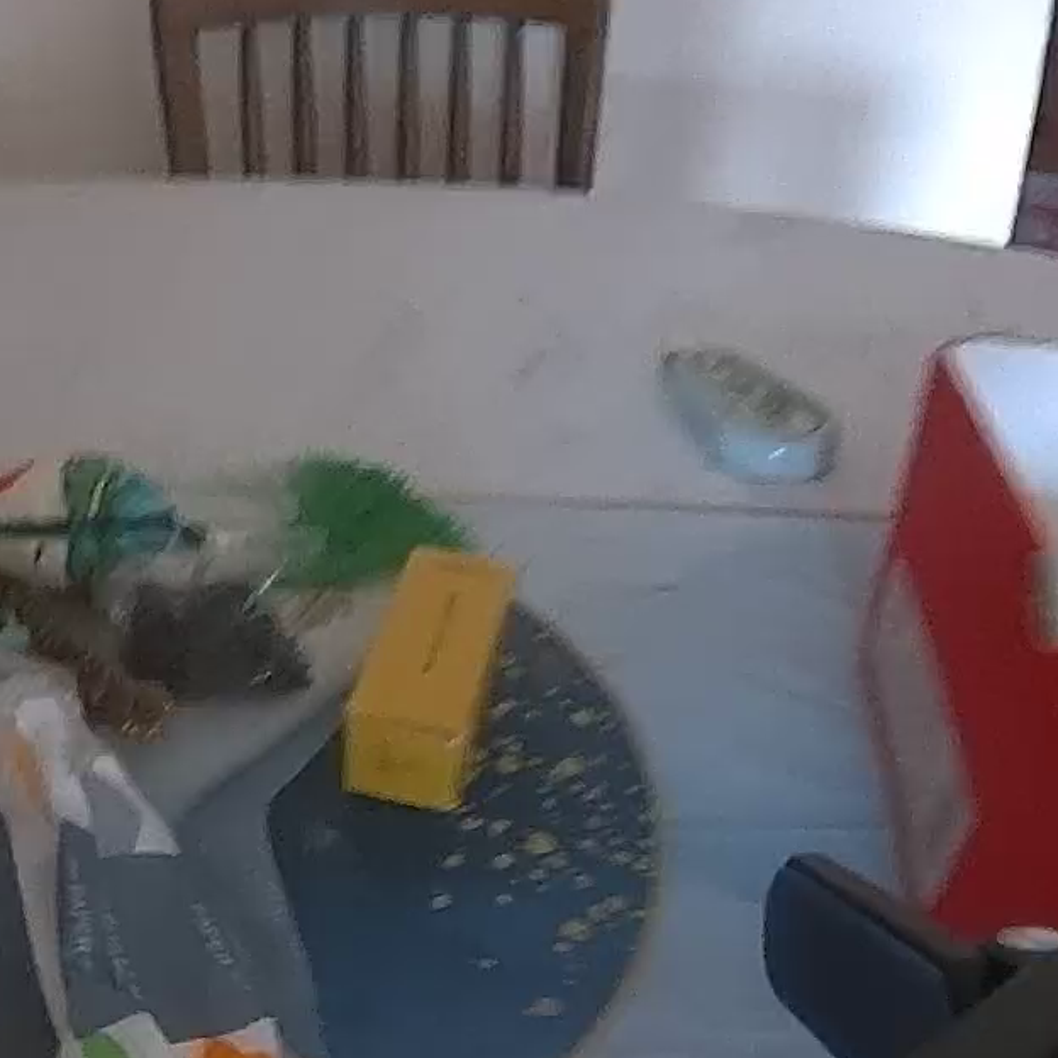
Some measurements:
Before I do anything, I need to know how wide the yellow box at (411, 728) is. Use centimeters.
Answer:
3.4 centimeters.
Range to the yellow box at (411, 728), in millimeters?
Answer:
316 millimeters.
